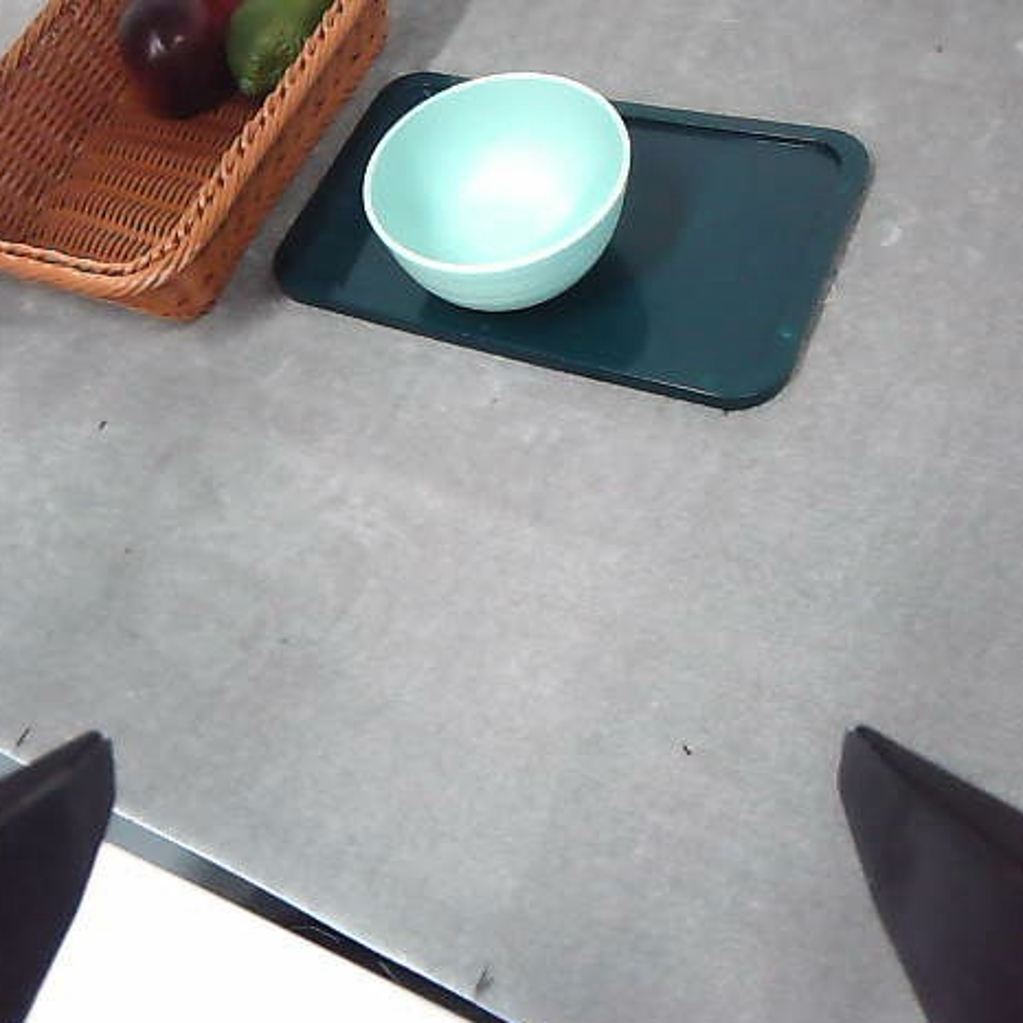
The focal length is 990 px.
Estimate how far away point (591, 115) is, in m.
0.445
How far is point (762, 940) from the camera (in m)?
0.329
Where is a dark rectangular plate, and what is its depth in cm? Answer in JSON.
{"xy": [694, 308], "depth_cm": 45.0}
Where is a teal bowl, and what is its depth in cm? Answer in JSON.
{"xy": [495, 185], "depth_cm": 48.6}
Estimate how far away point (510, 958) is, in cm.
34.1
